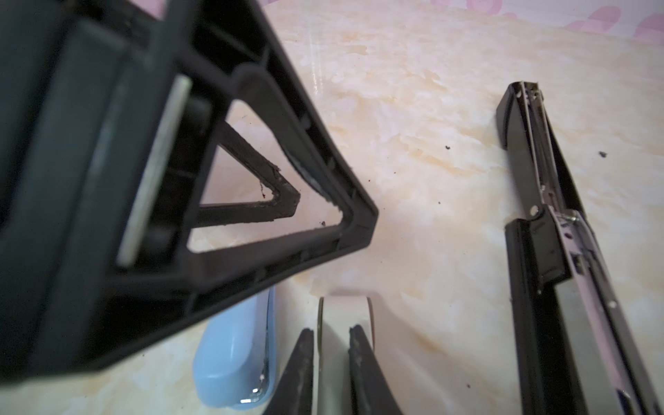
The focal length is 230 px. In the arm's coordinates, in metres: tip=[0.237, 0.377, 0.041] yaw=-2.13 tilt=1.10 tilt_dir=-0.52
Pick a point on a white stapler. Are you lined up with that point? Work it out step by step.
White stapler: pixel (342, 313)
Going straight down, the gripper lands at: (328, 341)
Error right in the picture ≈ 0.006 m
Error up in the picture ≈ 0.011 m
Picture right, in the arm's axes = (cos(yaw), sin(yaw)) = (cos(-2.13), sin(-2.13)) = (-0.531, -0.848)
Picture up, in the arm's axes = (-sin(yaw), cos(yaw)) = (0.848, -0.531)
Move = error right · picture right + error up · picture up = 0.006 · (-0.531, -0.848) + 0.011 · (0.848, -0.531) = (0.006, -0.011) m
Goal = tip + move = (0.237, 0.377) + (0.006, -0.011) = (0.243, 0.366) m
Length of the move = √(0.006² + (-0.011)²) = 0.013 m
Lined up (within 0.02 m)? 0.013 < 0.02, so yes
